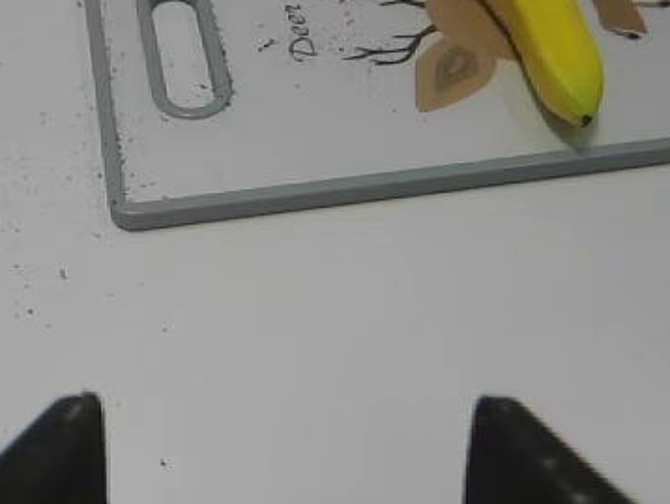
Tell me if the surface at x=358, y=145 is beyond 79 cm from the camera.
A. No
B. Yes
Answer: A
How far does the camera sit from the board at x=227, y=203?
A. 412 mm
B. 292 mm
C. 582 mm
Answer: A
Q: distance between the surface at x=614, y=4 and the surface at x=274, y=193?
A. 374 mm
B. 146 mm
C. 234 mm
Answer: C
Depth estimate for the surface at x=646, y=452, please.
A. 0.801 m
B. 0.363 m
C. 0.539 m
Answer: B
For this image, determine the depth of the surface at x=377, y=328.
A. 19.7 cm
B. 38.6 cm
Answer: B
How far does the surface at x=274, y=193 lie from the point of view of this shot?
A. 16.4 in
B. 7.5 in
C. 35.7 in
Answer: A
